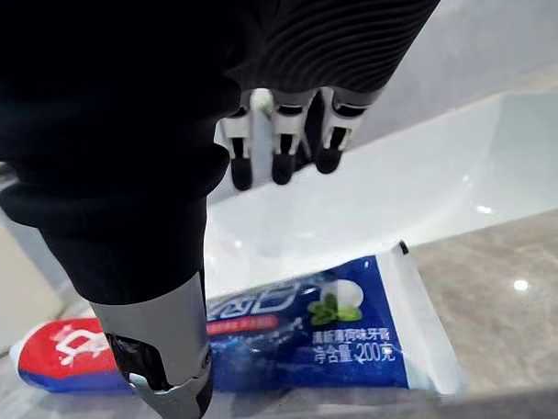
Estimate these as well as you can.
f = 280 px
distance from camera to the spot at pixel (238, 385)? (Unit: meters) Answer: It's about 0.111 meters away.
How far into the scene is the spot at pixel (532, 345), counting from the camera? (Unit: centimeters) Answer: I'd estimate 8.2 centimeters.
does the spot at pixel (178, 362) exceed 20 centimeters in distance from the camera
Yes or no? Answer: no
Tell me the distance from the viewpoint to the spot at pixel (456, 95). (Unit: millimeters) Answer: Around 447 millimeters.
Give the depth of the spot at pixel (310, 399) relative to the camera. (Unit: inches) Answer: 3.7 inches.
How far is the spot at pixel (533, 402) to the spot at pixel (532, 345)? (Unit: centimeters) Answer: I'd say 1.7 centimeters.
